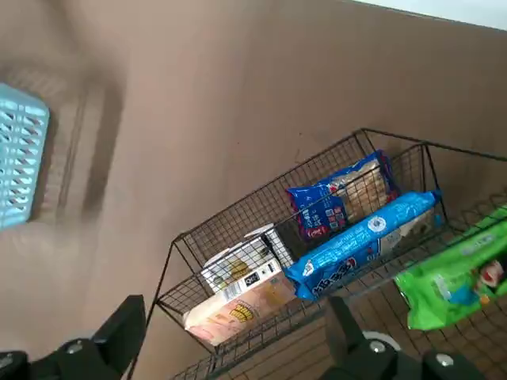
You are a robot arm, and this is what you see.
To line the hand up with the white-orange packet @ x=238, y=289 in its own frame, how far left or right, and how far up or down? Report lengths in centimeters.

left 1.5 cm, down 10.9 cm

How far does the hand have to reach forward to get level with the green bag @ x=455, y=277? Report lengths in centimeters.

about 5.9 cm

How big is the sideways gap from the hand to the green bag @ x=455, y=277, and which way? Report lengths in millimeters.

right 151 mm

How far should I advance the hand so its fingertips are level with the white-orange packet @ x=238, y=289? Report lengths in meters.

about 0.252 m

